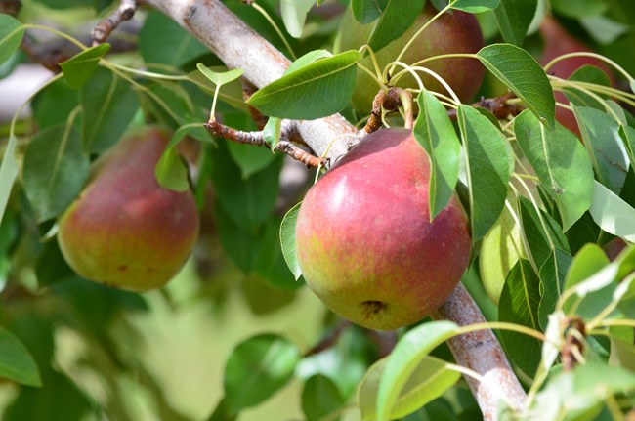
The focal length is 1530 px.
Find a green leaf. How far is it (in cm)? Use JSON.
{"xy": [485, 169], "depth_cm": 61.7}
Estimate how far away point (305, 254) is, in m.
0.62
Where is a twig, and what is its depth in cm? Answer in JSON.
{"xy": [262, 142], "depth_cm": 67.8}
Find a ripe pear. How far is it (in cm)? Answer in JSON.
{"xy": [381, 234], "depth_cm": 60.2}
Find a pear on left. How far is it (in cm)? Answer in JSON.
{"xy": [130, 218], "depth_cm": 83.3}
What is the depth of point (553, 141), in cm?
65.8
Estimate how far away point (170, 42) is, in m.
0.90
